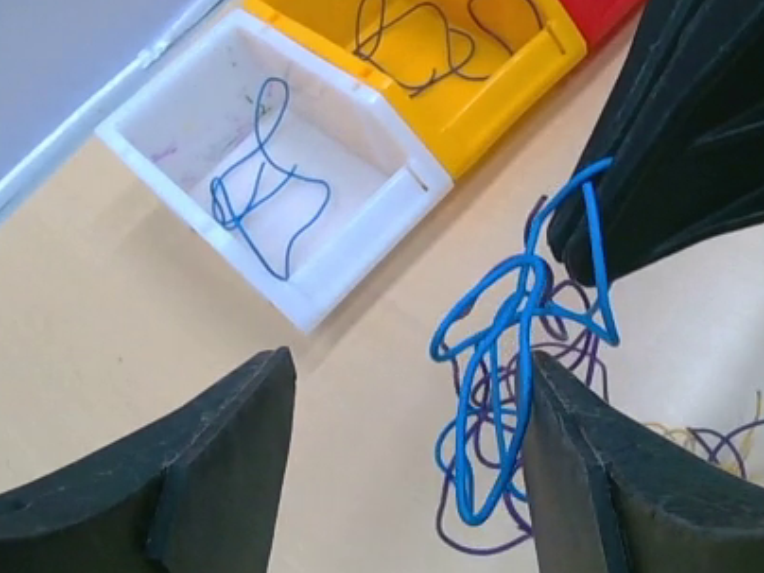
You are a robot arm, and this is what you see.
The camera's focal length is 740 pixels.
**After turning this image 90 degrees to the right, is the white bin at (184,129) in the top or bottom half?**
Top

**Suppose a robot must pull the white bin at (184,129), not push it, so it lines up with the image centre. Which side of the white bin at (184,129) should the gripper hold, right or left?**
Right

